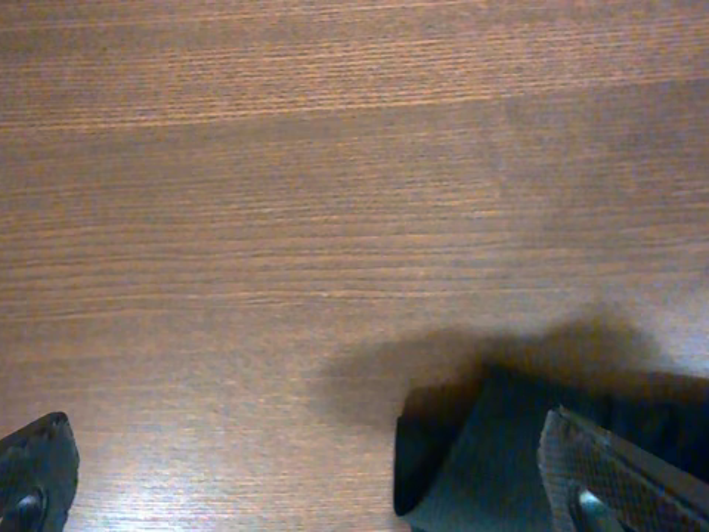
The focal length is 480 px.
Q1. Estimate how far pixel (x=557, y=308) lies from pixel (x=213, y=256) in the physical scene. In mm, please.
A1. Close to 194 mm.

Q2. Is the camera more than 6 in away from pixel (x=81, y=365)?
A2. yes

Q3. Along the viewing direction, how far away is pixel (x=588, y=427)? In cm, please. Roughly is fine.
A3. Looks like 9 cm.

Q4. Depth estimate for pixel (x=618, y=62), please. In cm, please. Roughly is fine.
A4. The depth is 26 cm.

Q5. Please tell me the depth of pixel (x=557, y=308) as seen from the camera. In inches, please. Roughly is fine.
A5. Depth: 11 in.

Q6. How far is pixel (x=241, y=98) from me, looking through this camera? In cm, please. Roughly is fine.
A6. Roughly 26 cm.

